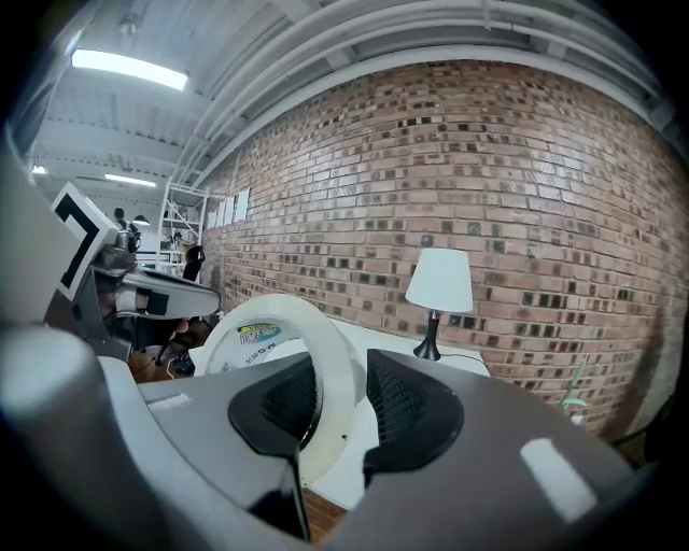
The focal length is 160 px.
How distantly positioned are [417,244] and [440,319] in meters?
0.306

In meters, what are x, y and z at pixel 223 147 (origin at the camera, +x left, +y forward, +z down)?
(1.873, 1.731, -1.872)

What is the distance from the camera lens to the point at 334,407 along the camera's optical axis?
0.067 metres

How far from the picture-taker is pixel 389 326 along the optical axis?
662 mm

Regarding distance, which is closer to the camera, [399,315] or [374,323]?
[399,315]

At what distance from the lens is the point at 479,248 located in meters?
0.496

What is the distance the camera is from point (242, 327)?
10.2cm

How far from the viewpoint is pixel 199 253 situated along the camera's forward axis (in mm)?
1275

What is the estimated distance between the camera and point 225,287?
139.9 cm

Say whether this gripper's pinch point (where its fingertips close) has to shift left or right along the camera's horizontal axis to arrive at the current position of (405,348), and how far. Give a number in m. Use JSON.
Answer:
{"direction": "right", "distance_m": 0.219}

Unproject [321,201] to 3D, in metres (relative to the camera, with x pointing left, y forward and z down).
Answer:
(0.139, 0.830, -0.377)

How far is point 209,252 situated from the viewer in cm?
166.2

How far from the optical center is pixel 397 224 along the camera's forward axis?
0.644 metres

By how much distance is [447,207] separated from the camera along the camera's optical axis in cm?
54.7

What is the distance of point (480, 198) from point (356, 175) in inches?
21.94

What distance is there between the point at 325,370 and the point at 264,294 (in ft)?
3.794

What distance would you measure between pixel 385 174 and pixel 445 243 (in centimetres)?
40.1

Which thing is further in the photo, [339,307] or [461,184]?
[339,307]

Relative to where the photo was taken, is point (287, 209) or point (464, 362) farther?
point (287, 209)

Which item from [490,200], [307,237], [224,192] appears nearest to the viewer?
[490,200]

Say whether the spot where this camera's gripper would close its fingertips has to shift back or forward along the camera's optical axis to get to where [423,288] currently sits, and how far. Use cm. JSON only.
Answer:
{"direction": "forward", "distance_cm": 33.0}

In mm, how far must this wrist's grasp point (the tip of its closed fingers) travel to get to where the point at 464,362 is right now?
571

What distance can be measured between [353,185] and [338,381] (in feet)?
2.688

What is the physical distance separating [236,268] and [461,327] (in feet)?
5.341

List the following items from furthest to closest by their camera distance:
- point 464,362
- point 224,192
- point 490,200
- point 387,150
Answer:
point 224,192 > point 387,150 > point 490,200 > point 464,362

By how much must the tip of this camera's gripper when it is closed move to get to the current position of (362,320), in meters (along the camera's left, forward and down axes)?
(-0.076, 0.614, 0.170)

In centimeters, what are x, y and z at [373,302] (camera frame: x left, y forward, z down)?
(-11.3, 69.6, 13.9)
